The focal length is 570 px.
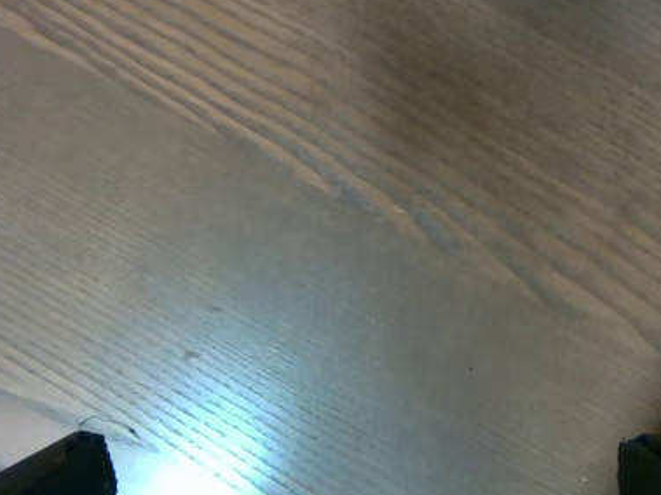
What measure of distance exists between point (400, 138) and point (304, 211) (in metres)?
0.071

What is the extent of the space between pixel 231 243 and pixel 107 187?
7.9 cm

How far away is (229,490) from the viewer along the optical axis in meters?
0.332

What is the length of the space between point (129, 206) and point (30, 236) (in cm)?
6.1

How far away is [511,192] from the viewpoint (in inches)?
12.99

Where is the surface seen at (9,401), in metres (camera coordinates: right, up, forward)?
(-0.188, -0.091, 0.336)

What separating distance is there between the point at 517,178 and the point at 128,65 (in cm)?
23.7

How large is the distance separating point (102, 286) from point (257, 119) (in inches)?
5.25

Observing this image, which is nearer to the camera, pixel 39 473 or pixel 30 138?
pixel 39 473

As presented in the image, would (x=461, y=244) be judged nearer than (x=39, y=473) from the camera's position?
No

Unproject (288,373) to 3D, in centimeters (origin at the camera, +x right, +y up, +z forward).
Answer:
(-2.4, -7.4, 33.2)

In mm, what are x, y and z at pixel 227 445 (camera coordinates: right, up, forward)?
(-60, -116, 332)

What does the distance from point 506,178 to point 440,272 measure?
0.223ft

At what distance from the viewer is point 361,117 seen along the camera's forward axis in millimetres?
333

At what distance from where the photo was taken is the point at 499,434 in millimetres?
327

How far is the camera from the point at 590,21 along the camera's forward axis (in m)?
0.331

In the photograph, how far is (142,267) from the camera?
335mm

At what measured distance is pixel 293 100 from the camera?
0.335 metres

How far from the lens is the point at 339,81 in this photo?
1.097 ft

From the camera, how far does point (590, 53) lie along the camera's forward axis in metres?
0.330

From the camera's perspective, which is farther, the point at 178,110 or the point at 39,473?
the point at 178,110
